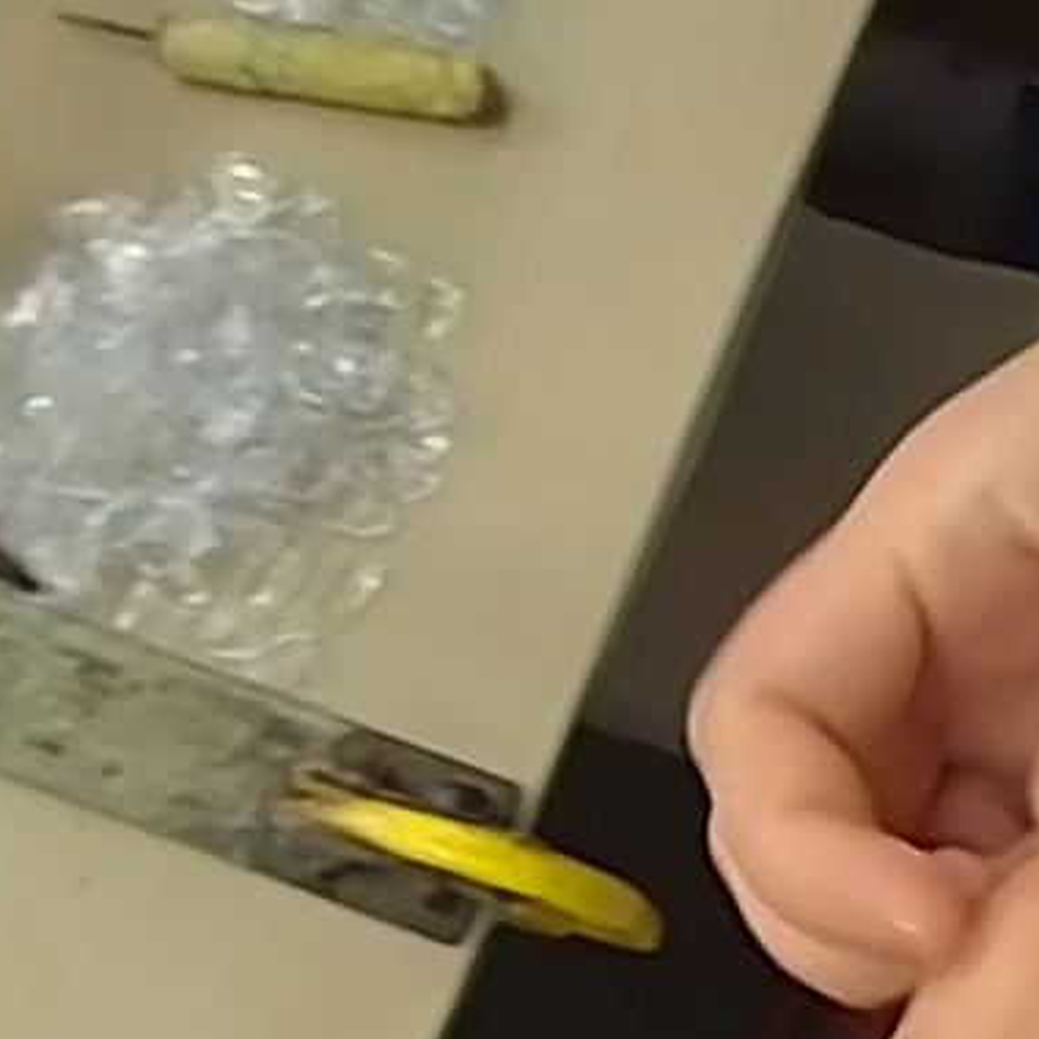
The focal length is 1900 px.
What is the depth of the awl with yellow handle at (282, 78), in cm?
36.7
